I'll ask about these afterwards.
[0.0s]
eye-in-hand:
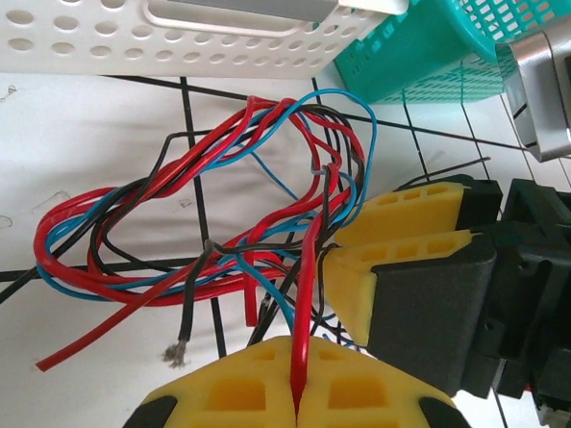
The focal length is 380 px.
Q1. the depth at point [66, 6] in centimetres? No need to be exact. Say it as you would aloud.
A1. fourteen centimetres

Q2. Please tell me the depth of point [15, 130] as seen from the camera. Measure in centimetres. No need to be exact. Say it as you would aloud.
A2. sixteen centimetres

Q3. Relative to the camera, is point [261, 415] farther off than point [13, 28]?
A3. no

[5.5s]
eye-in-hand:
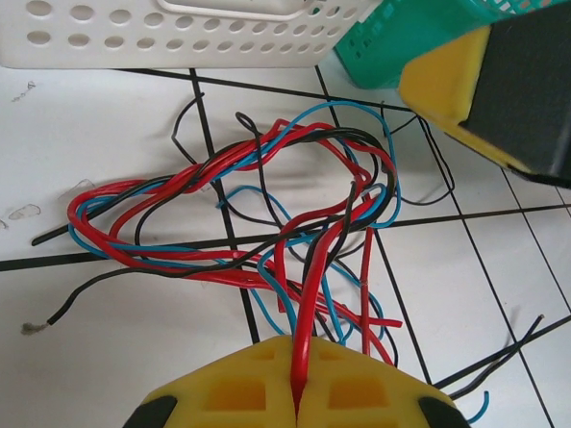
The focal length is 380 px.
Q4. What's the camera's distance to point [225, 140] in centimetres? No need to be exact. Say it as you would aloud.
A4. twenty-one centimetres

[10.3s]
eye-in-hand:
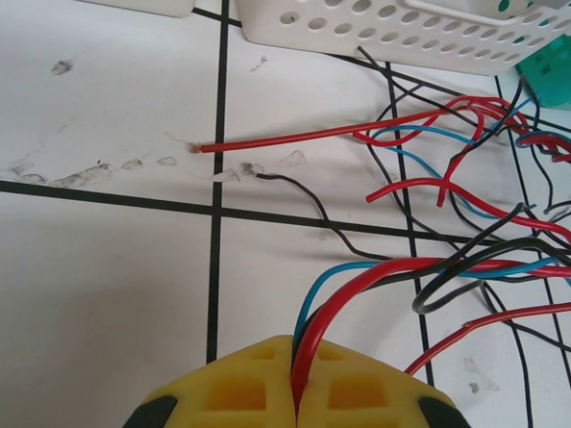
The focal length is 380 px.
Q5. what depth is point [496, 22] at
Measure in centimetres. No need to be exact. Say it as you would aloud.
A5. twenty centimetres

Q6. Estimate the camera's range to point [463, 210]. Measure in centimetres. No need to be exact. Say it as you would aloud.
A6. twenty-one centimetres

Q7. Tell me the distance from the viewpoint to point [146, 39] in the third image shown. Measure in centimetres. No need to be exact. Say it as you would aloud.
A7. seventeen centimetres

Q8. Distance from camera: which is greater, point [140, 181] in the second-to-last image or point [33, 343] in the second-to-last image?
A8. point [140, 181] in the second-to-last image

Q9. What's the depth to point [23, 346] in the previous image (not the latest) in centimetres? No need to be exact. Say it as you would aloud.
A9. thirteen centimetres

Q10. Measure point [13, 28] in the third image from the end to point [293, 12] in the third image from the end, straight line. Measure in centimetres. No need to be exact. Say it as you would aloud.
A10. eleven centimetres

